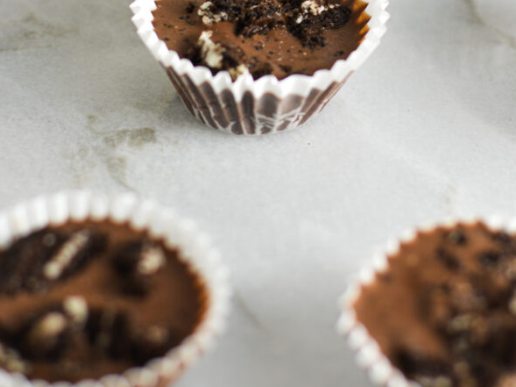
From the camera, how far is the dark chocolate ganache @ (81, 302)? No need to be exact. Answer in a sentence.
The dark chocolate ganache @ (81, 302) sits 253 mm from the camera.

